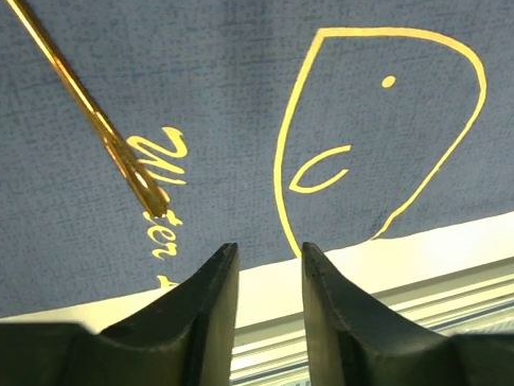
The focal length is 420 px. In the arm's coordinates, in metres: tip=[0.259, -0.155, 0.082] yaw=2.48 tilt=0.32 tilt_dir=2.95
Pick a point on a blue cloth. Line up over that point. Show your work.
Blue cloth: at (189, 39)
Where the gripper would land: (231, 153)
Offset right in the picture ≈ -0.013 m
Offset up in the picture ≈ 0.056 m
Picture right, in the arm's axes = (cos(yaw), sin(yaw)) = (cos(2.48), sin(2.48)) = (-0.789, 0.614)
Picture up, in the arm's axes = (-sin(yaw), cos(yaw)) = (-0.614, -0.789)
Move = offset right · picture right + offset up · picture up = -0.013 · (-0.789, 0.614) + 0.056 · (-0.614, -0.789) = (-0.024, -0.052) m
Target = tip + move = (0.259, -0.155) + (-0.024, -0.052) = (0.235, -0.207) m
Distance to move = √((-0.024)² + (-0.052)²) = 0.057 m
Lined up before moving (within 0.02 m)? 0.057 ≥ 0.02, so no
